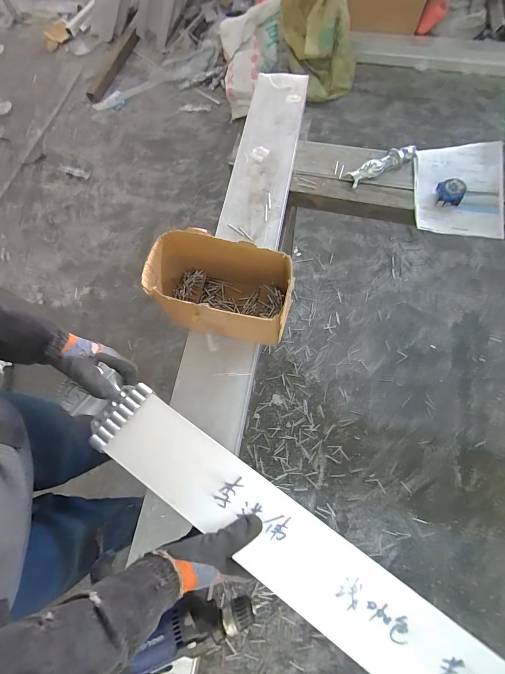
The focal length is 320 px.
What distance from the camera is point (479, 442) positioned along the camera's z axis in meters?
1.16

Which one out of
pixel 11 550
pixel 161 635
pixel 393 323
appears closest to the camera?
pixel 11 550

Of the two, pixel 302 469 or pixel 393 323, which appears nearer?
pixel 302 469

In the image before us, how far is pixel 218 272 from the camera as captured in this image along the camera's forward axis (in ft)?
2.26

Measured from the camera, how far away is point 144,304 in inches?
56.32

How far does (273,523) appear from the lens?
42.5 centimetres

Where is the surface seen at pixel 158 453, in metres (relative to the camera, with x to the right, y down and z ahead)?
(-0.133, 0.164, 0.454)

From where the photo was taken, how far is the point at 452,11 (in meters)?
1.81

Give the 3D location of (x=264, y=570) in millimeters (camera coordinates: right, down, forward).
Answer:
(15, 294, 406)

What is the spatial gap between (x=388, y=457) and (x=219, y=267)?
94.9 cm

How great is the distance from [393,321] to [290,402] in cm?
54.7

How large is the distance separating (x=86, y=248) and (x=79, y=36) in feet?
5.03

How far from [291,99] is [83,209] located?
3.977 feet

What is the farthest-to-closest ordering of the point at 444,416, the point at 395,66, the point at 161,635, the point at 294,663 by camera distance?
the point at 395,66 → the point at 444,416 → the point at 294,663 → the point at 161,635

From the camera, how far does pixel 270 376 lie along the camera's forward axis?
128.8cm

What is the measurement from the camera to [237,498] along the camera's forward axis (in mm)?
435

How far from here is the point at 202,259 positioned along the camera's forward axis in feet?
2.12

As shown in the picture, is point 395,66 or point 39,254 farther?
point 395,66

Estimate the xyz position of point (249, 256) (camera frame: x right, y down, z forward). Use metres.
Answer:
(-0.006, -0.146, 0.586)

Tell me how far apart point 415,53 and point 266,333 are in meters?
2.17

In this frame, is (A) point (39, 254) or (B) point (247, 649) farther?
(A) point (39, 254)

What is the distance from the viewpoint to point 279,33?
1.58 m

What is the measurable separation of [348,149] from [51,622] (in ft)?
3.56
